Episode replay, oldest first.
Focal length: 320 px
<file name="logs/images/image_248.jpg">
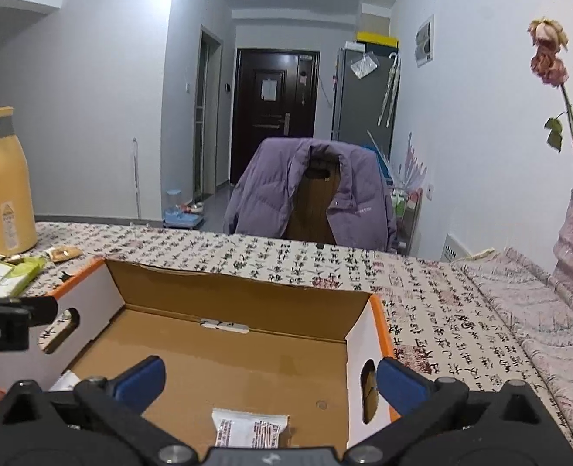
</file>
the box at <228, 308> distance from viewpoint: 352mm
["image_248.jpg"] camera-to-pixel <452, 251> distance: 1325mm
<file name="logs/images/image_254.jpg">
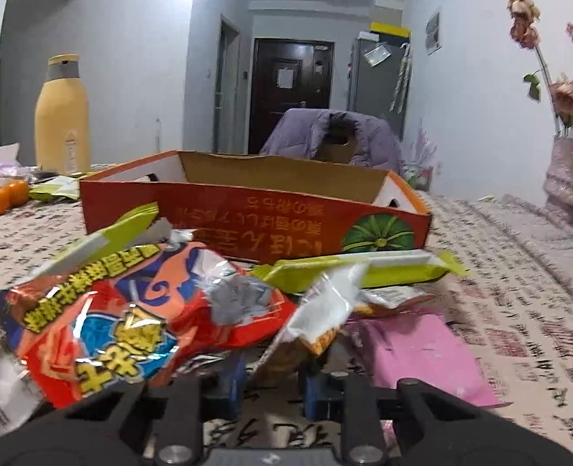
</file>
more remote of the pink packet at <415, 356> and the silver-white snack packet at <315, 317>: The pink packet
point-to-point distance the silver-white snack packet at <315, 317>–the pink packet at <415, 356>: 68mm
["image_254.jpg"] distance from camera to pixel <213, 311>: 152mm
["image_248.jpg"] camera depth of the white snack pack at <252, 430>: 209mm
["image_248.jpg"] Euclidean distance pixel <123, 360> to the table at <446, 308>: 446mm
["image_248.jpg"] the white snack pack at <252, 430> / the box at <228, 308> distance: 161mm
